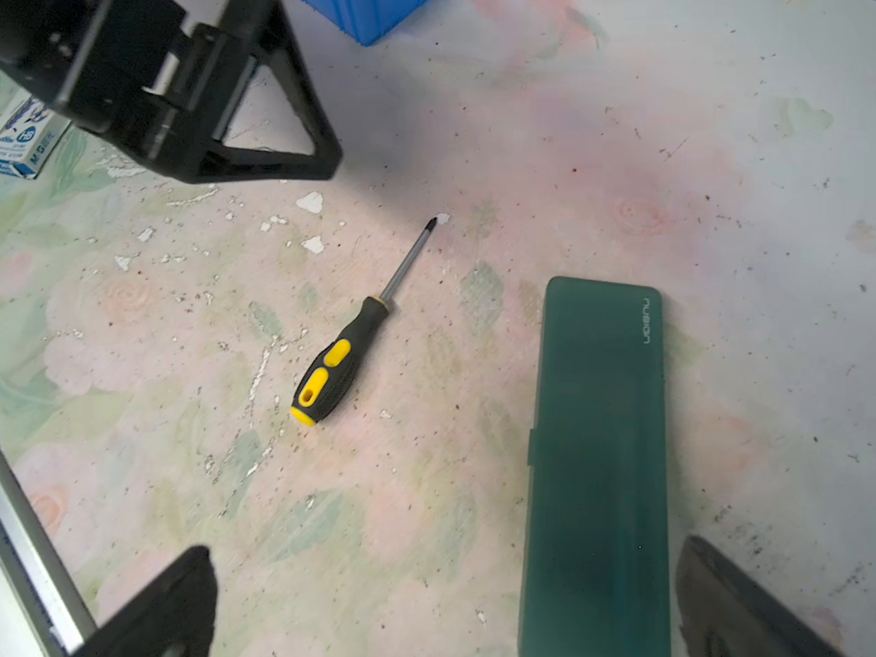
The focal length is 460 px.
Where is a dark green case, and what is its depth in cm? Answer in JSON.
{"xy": [593, 620], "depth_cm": 21.8}
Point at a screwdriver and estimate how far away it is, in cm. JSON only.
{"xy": [327, 381], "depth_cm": 27.8}
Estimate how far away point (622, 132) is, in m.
0.365
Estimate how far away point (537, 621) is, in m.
0.220
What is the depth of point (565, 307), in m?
0.281
